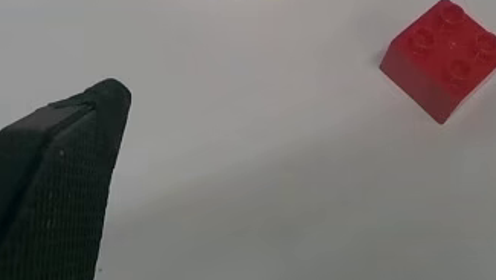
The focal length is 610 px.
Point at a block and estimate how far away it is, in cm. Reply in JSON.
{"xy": [447, 60], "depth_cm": 20.7}
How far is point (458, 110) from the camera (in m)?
0.22
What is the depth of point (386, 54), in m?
0.22
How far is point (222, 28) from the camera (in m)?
0.23
